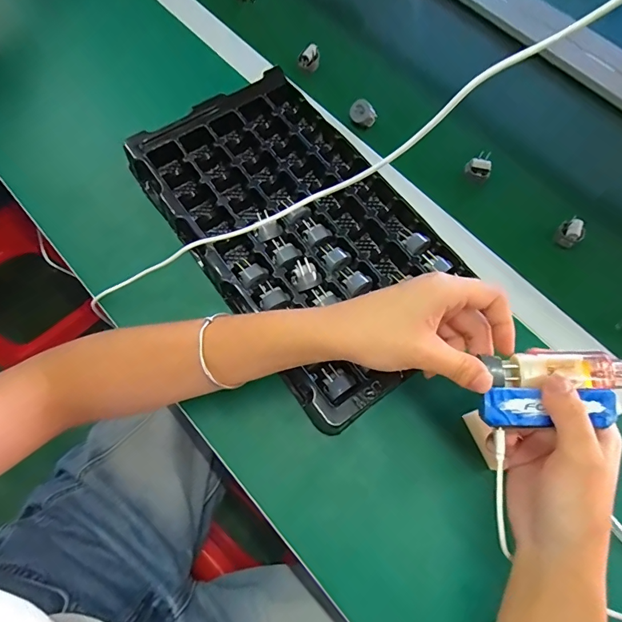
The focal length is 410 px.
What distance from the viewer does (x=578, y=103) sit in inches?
25.07

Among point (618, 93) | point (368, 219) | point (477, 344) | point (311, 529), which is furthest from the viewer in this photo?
point (618, 93)

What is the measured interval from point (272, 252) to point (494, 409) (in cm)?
23.9

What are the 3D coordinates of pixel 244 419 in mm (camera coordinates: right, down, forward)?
(-56, 92, 349)

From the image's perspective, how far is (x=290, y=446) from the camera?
35.5 cm

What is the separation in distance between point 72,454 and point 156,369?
29.4 centimetres

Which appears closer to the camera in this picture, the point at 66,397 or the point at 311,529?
the point at 66,397

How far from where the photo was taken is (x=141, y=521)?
447 millimetres

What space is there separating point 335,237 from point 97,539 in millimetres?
398

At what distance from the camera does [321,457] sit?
13.99 inches

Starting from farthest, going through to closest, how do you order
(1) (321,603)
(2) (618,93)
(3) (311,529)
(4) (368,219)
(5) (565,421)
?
(2) (618,93) → (1) (321,603) → (4) (368,219) → (3) (311,529) → (5) (565,421)

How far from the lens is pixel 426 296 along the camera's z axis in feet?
0.905

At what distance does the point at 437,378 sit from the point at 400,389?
0.114 ft

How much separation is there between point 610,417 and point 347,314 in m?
0.179

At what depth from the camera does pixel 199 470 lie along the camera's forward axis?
0.523 m

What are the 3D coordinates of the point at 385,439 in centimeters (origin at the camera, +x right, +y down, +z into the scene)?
(6.6, 11.4, 36.1)

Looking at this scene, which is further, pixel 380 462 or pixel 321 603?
pixel 321 603

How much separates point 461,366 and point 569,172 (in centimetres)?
57.7

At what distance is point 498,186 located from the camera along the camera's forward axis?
28.01 inches

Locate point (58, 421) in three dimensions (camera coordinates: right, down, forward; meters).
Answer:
(-0.192, 0.084, 0.311)

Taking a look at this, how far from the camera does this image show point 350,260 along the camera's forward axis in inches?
15.81

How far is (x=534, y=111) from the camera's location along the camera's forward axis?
658 mm
